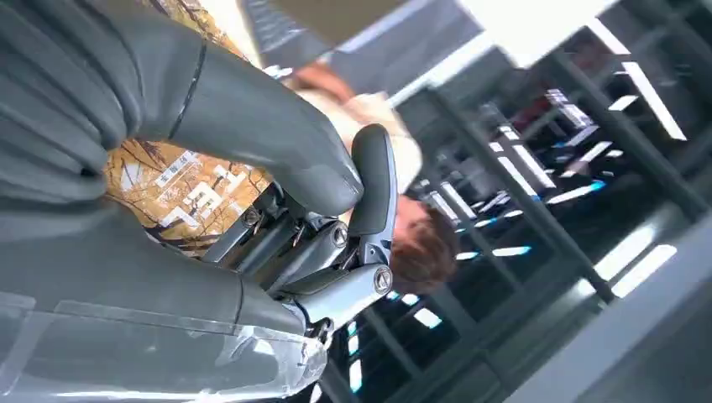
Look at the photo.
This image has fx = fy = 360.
Let me know the depth of the point at column 257, row 54.
[1] 94.2 cm [2] 56.6 cm [3] 20.4 cm [4] 34.0 cm
2
